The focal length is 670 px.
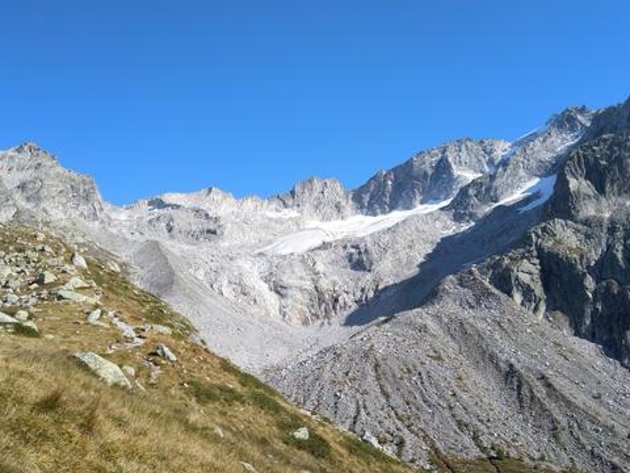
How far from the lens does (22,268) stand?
4503cm

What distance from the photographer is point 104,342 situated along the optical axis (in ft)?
109

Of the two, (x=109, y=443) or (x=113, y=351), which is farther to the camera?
(x=113, y=351)

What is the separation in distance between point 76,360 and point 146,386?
6.42 m

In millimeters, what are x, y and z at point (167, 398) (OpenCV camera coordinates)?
(-6366, 6975, 28651)

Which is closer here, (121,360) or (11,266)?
(121,360)

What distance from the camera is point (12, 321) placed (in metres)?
31.9

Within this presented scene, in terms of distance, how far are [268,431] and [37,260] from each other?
81.1ft

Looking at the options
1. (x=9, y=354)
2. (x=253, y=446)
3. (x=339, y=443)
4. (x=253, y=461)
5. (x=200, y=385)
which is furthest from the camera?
(x=339, y=443)

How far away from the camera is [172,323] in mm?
68899

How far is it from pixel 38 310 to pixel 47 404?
22506 millimetres

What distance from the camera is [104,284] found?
63282mm

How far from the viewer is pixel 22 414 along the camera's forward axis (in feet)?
47.4

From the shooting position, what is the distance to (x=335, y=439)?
40655mm

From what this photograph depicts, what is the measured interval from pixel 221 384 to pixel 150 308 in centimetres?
3641

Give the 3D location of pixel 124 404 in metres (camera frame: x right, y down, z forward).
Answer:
(-5.37, 4.70, 18.71)

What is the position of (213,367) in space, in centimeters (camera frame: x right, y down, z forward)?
(-599, 767, 3910)

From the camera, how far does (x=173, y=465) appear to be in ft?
53.1

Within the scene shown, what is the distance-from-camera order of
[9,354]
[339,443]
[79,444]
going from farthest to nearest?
[339,443] → [9,354] → [79,444]

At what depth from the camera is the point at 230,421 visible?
104 feet

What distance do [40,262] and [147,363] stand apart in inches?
781

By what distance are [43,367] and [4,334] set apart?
11511 millimetres
